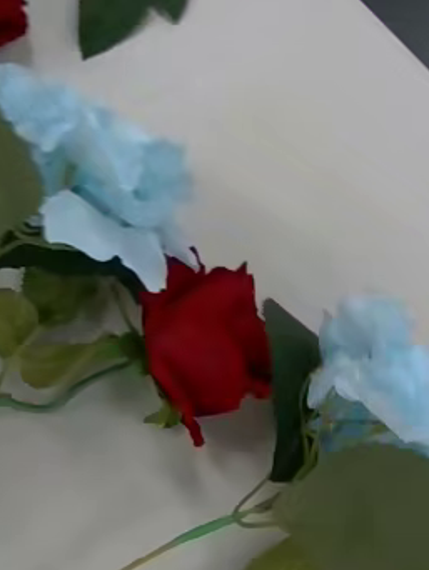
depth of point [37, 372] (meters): 0.32
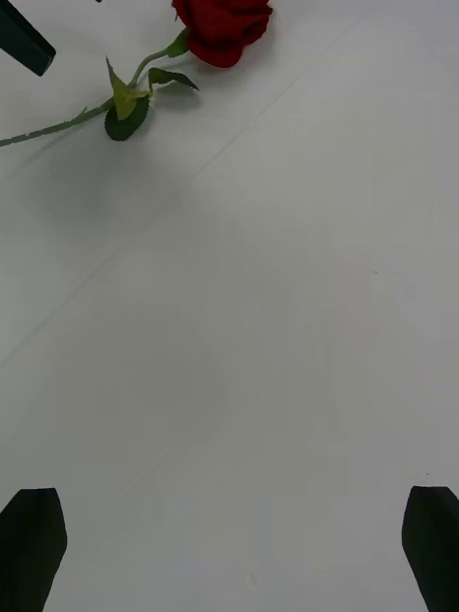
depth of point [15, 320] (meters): 0.36
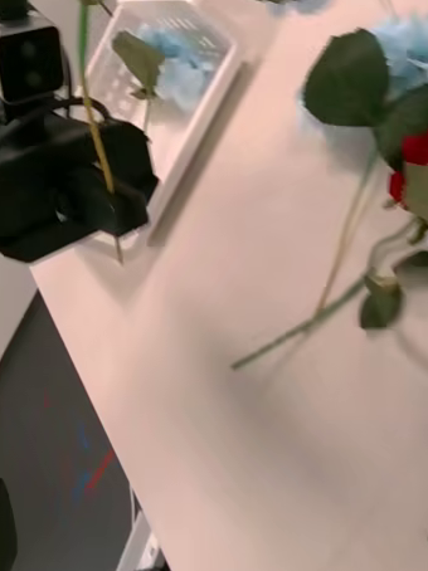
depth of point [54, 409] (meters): 2.28
